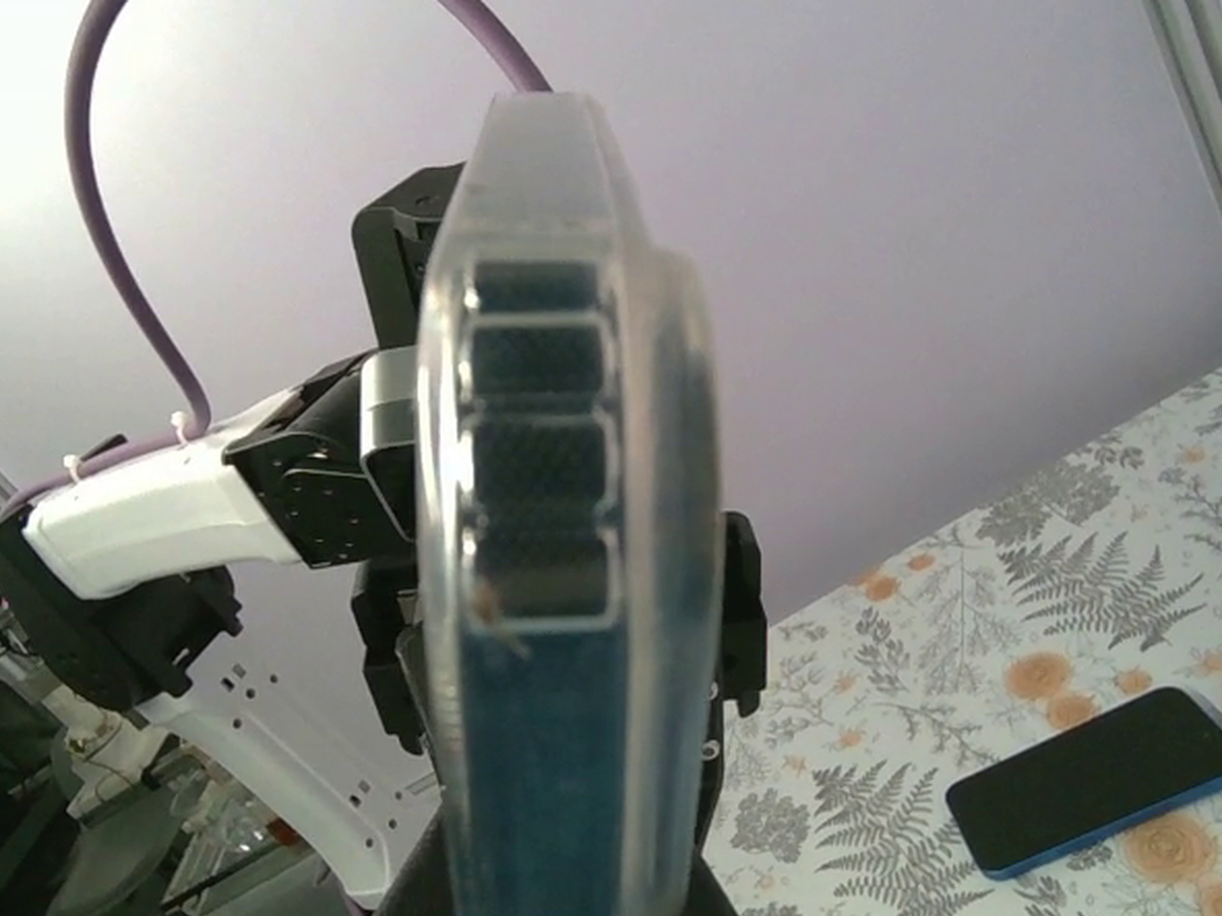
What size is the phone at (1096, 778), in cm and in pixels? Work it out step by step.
Real size ≈ 14.8 cm
Opposite edges: (962, 837), (1220, 725)
Size in the image = √((1220 - 962)² + (837 - 725)²) = 281 px
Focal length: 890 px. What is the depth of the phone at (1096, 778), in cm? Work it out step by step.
Distance from the camera = focal length · real size / size in the image = 890 · 14.8 / 281 = 46.9 cm
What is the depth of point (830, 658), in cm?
72.0
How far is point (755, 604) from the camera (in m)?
0.234
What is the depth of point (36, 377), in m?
0.762
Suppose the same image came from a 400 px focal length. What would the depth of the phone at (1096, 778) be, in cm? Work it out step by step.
Distance from the camera = focal length · real size / size in the image = 400 · 14.8 / 281 = 21.1 cm
